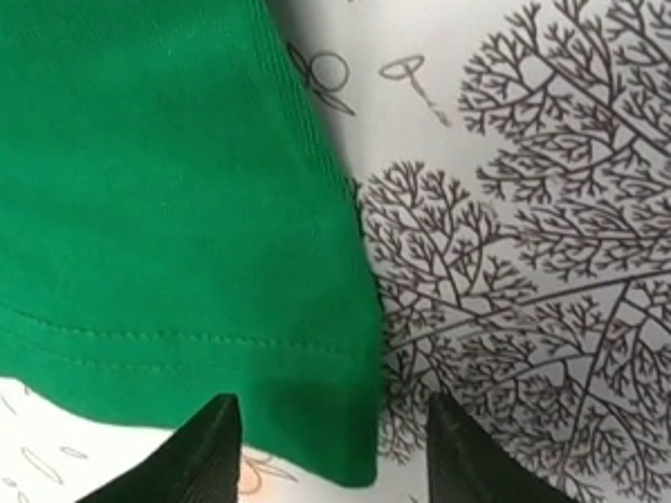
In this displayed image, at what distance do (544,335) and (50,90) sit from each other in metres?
0.08

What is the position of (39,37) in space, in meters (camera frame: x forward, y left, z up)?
(0.126, 0.042, 0.030)

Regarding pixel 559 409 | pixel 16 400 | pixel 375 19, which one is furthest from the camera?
pixel 16 400

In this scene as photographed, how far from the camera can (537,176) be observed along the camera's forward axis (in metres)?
0.12

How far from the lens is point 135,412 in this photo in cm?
17.2

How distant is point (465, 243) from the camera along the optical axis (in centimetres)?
13.0

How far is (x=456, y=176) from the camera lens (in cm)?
12.5

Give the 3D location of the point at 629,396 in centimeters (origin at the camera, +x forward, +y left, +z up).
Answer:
(13.4, -4.5, -2.2)

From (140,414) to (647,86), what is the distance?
4.43 inches

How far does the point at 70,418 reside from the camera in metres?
0.19

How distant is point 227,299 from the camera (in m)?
0.15

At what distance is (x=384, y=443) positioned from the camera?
15.9cm

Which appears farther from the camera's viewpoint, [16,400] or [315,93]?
[16,400]

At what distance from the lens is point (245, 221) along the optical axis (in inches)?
5.47

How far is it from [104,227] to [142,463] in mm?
53

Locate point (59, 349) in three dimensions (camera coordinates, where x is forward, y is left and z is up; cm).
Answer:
(17.2, 5.4, -1.9)

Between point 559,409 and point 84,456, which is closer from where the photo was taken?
point 559,409

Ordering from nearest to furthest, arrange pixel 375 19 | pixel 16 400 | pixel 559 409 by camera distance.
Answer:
pixel 375 19 → pixel 559 409 → pixel 16 400

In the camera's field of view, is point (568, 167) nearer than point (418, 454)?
Yes

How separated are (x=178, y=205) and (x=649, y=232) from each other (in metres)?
0.07

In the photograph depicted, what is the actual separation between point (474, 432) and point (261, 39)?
0.202ft

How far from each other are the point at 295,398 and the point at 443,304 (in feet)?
0.11

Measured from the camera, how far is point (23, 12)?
0.404 feet
